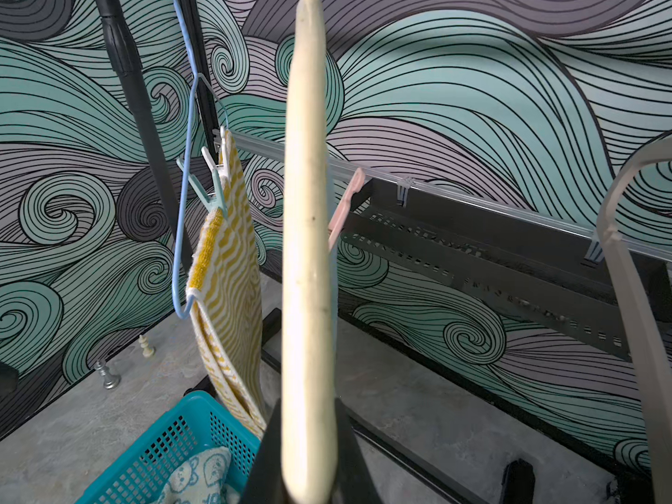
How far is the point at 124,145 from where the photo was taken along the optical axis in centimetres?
61.4

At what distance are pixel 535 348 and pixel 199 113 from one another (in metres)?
0.881

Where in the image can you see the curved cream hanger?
[307,206]

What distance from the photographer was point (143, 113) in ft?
1.160

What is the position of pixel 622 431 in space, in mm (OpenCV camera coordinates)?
(487, 288, 603)

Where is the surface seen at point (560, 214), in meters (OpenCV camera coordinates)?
(0.328, -0.052, 0.496)

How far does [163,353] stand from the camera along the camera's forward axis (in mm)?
716

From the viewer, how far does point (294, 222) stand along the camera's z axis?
78 millimetres

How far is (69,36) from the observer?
1.543 ft

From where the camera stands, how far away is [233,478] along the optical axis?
0.540m

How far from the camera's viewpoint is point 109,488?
451 millimetres

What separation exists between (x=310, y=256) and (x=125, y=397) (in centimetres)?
77.3

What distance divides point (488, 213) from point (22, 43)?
777 mm

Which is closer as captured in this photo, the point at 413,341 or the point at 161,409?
the point at 161,409

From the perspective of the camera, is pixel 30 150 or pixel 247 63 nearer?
pixel 30 150

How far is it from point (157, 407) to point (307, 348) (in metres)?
0.725

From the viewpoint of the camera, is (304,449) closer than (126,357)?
Yes

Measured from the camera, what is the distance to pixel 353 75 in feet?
1.810
